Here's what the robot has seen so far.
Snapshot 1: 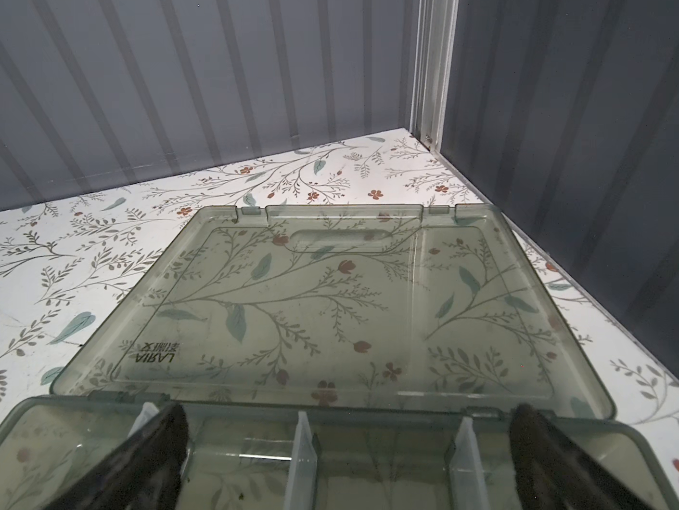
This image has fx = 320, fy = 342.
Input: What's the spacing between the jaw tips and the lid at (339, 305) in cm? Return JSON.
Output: {"estimate_cm": 16.4}
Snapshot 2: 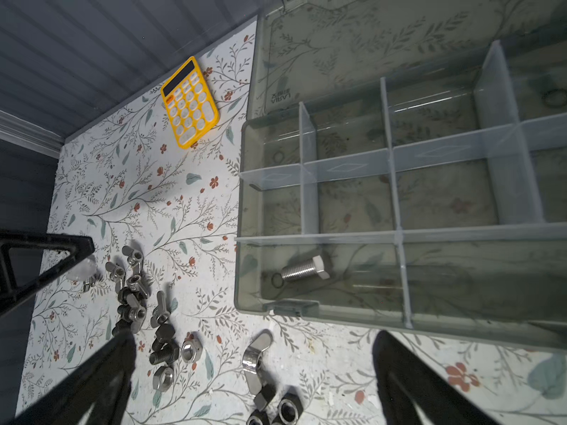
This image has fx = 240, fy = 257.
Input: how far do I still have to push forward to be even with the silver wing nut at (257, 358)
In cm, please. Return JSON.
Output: {"estimate_cm": 9.4}
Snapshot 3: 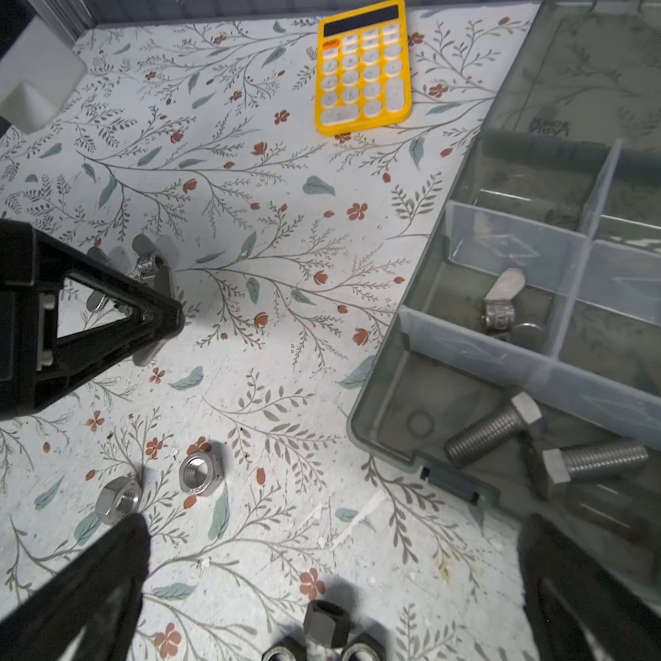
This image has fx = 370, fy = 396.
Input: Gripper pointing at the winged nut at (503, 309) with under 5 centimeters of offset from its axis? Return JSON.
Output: {"estimate": false}
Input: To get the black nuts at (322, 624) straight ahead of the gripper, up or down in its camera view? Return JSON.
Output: {"estimate": "down"}
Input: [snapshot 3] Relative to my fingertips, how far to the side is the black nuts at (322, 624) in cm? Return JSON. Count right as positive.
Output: {"right_cm": -0.4}
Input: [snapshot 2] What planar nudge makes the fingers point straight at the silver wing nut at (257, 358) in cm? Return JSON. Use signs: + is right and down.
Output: {"right_cm": 0.5, "down_cm": 15.7}
